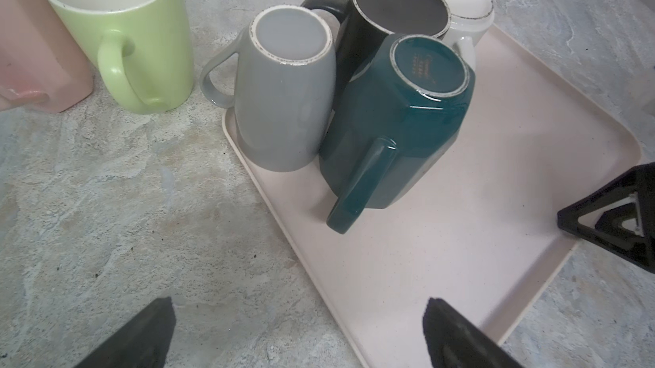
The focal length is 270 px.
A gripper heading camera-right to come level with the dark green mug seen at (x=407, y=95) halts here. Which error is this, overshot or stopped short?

stopped short

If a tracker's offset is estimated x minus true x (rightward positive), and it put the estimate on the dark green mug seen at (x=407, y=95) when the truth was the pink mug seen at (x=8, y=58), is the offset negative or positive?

positive

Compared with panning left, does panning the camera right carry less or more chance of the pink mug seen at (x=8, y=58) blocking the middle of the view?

less

